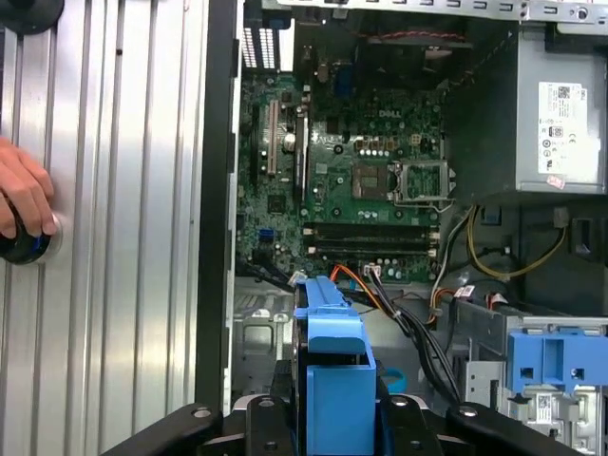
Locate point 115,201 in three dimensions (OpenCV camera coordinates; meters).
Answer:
(-0.229, -0.037, 0.460)

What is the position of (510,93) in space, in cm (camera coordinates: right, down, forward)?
(18.3, -12.1, 32.6)

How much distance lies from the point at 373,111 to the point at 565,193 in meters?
0.224

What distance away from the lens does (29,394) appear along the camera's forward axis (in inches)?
17.66

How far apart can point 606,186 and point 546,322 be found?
127 mm

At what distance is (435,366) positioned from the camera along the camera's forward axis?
353mm

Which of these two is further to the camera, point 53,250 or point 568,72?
point 53,250

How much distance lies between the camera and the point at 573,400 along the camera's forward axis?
1.006ft

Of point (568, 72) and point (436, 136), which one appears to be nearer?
point (568, 72)

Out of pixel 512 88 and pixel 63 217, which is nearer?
pixel 512 88

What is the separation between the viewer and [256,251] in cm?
43.5

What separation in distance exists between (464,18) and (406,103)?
0.498ft

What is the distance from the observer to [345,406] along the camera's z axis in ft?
0.380

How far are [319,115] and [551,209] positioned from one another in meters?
0.277

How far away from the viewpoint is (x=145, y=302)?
1.505 feet

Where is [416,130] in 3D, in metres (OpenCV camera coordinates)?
(0.139, -0.123, 0.455)

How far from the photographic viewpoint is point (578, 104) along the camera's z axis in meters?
0.317

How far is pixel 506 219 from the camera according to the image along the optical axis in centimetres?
46.7

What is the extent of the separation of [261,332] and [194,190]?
0.629ft

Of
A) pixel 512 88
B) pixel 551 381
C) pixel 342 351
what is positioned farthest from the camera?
pixel 512 88

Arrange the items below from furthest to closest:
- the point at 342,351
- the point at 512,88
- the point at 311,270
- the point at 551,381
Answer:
the point at 311,270, the point at 512,88, the point at 551,381, the point at 342,351

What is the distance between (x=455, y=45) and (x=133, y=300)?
43.7cm

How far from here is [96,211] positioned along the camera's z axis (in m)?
0.459
